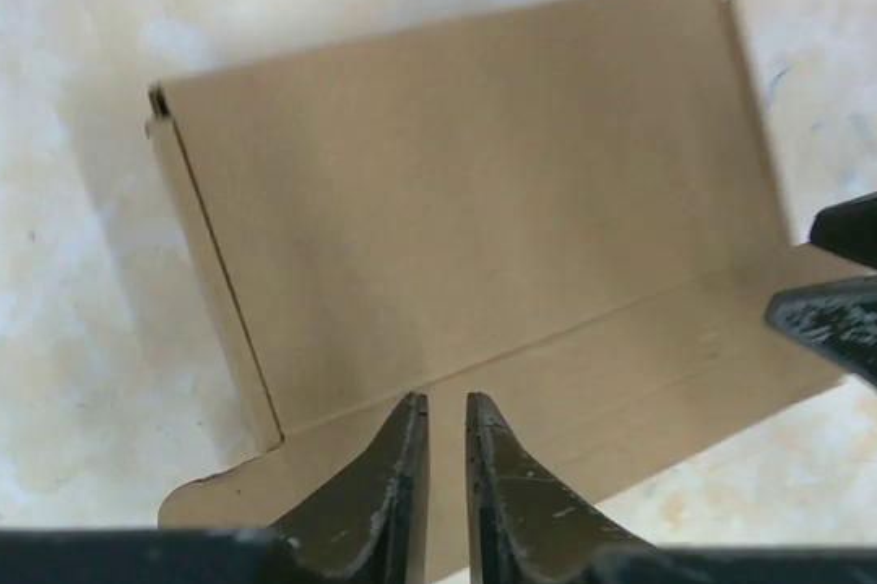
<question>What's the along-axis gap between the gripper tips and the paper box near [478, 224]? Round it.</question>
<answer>Close to 0.06 m.</answer>
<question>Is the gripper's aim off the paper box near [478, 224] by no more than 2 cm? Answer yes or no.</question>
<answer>Yes.</answer>
